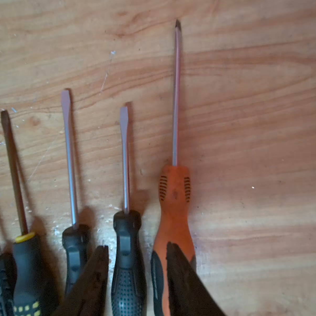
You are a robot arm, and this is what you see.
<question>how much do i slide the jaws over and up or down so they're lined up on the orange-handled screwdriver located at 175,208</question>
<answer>2.4 centimeters to the right / 0.7 centimeters up</answer>
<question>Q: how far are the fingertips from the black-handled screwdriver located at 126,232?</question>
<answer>2.8 centimeters</answer>
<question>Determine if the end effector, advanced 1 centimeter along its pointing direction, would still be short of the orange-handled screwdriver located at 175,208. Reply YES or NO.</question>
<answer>YES</answer>
